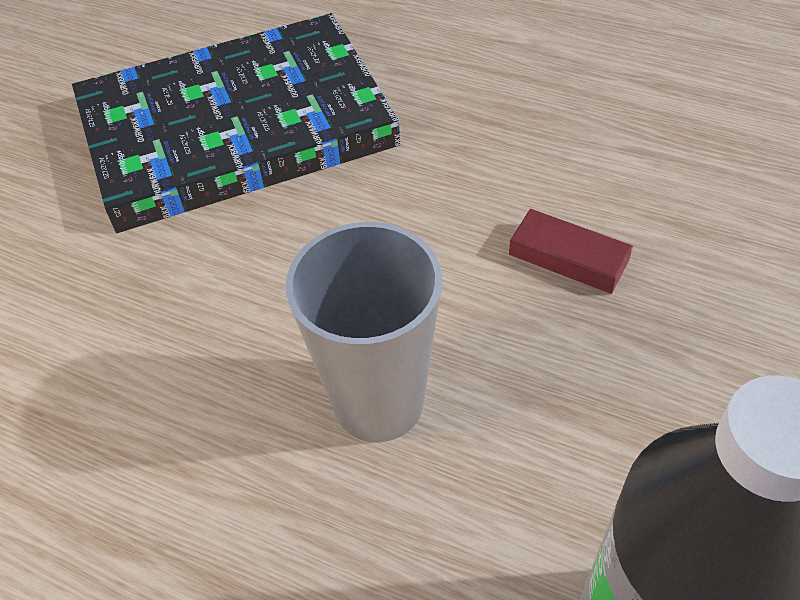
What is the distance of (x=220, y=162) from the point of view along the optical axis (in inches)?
20.88

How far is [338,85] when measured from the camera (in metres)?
0.571

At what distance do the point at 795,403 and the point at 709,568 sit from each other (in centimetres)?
5.4

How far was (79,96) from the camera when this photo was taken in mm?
576

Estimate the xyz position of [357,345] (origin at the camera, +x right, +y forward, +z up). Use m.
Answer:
(-0.017, 0.345, -0.018)

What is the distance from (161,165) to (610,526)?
14.36 inches

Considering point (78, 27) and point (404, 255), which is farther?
point (78, 27)

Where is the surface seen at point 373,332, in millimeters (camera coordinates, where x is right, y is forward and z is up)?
(-14, 435, -17)

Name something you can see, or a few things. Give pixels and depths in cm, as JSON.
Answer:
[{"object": "block", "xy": [570, 250], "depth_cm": 48.3}]

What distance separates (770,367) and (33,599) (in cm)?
38.1

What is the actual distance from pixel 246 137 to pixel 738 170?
0.312m

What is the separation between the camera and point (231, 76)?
1.909ft

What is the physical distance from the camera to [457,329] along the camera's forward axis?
47.2 cm

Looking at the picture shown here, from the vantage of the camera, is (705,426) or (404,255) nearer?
(705,426)

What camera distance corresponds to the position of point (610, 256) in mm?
479

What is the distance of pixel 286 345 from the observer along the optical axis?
470 millimetres

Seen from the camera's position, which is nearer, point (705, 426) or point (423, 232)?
point (705, 426)

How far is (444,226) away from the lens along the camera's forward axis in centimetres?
51.9
